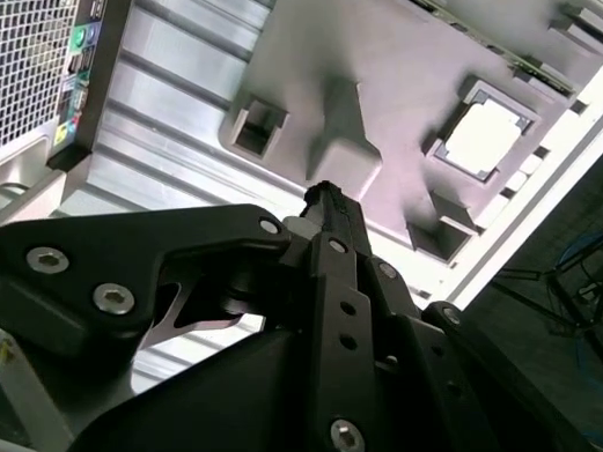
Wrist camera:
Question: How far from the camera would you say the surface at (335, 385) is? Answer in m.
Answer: I'd estimate 0.073 m.

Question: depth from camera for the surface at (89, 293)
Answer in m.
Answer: 0.074 m, roughly.

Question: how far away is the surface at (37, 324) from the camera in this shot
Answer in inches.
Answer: It's 2.8 in away.

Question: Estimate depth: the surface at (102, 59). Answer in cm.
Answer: The depth is 32.2 cm.

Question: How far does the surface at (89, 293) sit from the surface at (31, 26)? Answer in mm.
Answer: approx 220 mm

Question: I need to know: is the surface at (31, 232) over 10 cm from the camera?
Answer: no

